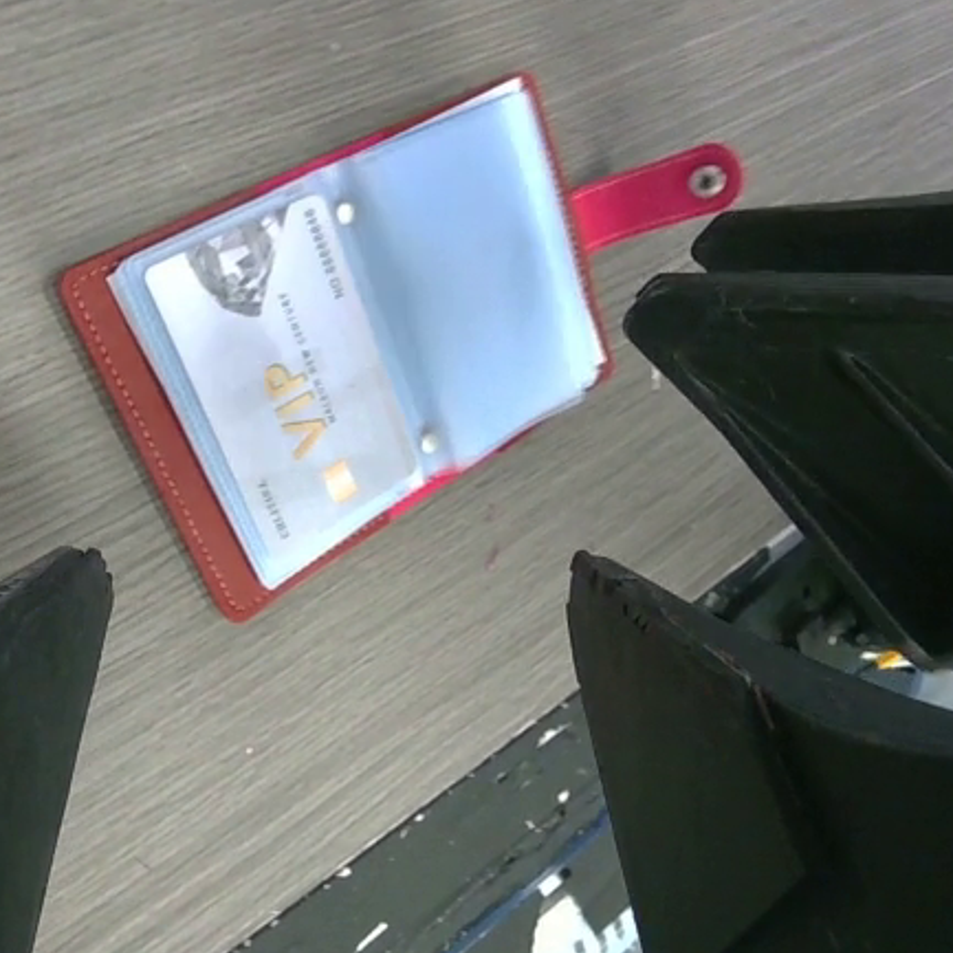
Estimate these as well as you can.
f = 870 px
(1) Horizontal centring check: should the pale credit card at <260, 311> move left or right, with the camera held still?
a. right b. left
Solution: a. right
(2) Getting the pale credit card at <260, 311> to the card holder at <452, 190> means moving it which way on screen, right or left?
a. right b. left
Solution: a. right
